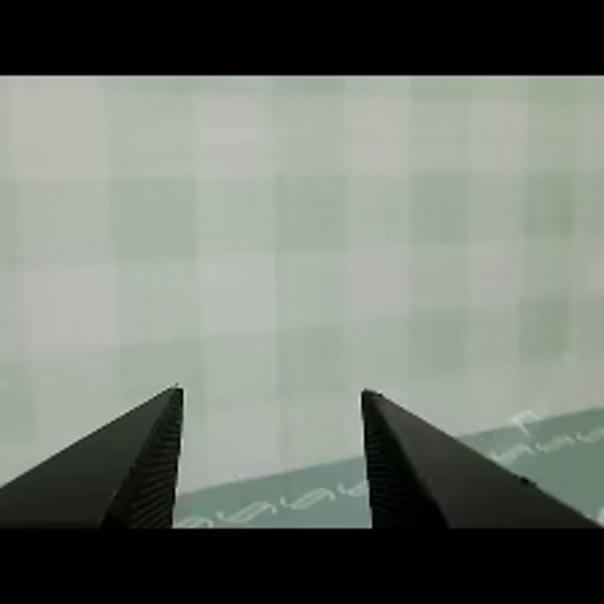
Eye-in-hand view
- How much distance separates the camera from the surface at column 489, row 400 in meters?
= 0.390
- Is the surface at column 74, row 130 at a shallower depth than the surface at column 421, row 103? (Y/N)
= Y.
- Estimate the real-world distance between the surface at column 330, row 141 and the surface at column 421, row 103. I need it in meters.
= 0.059
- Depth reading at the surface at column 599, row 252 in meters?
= 0.406
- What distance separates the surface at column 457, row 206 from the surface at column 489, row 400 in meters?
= 0.119
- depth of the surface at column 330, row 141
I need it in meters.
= 0.326
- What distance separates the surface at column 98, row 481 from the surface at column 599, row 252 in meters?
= 0.398
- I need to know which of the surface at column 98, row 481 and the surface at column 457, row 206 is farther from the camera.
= surface at column 457, row 206
